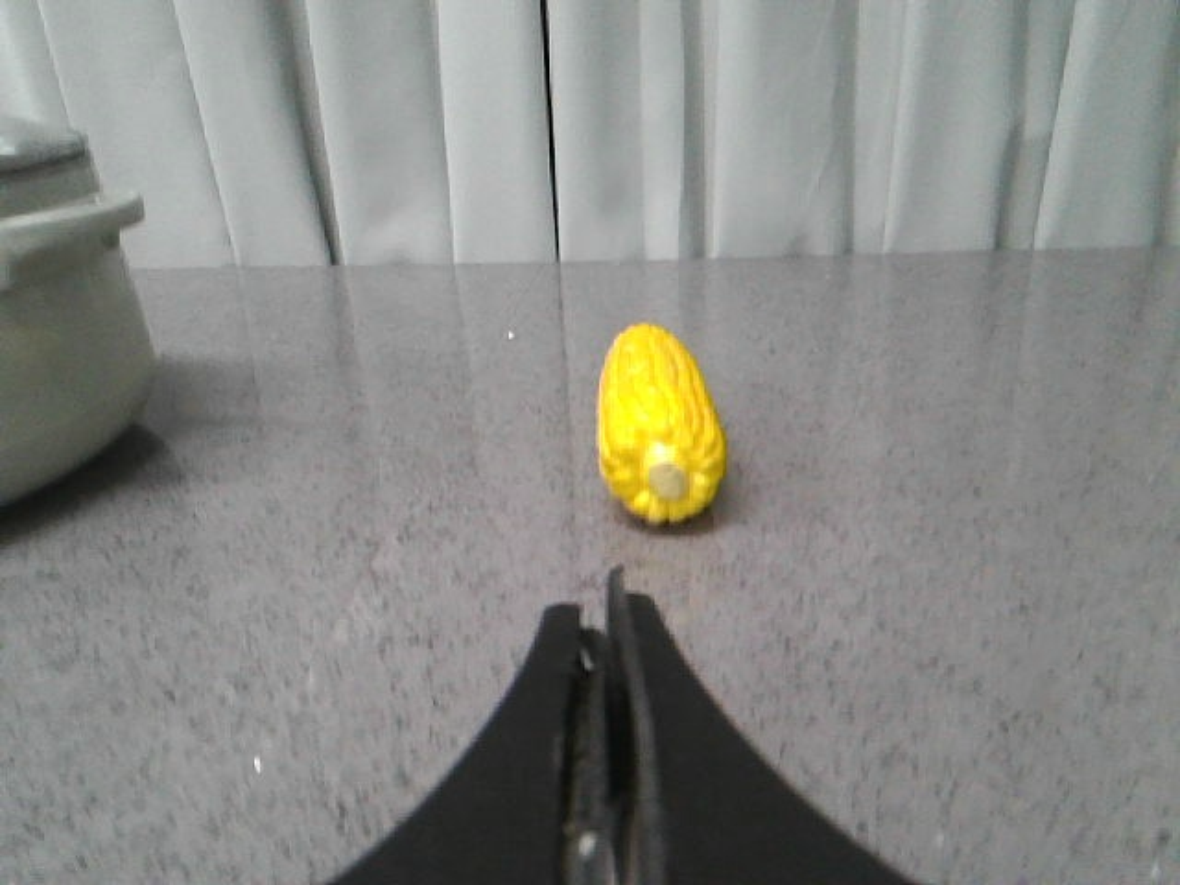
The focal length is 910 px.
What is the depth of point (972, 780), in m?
0.236
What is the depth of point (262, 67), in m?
0.726
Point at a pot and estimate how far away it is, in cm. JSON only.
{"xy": [76, 345], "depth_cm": 38.7}
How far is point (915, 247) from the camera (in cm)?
74.5
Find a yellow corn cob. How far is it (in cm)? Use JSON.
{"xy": [660, 437], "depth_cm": 34.2}
